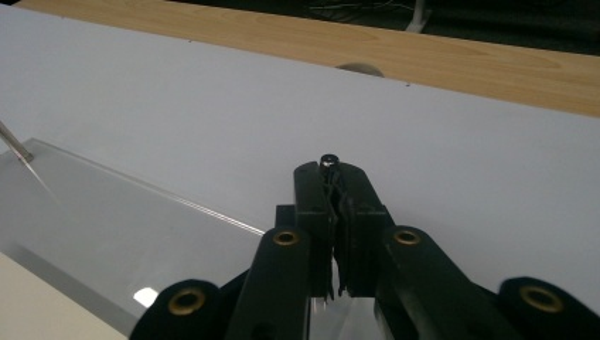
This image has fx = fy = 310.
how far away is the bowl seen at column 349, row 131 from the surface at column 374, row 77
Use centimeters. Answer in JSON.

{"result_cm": null}

Where in the image do you see a thin rod, and how far from the camera (in centimeters)? Answer in JSON.

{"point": [14, 146], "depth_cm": 20.9}

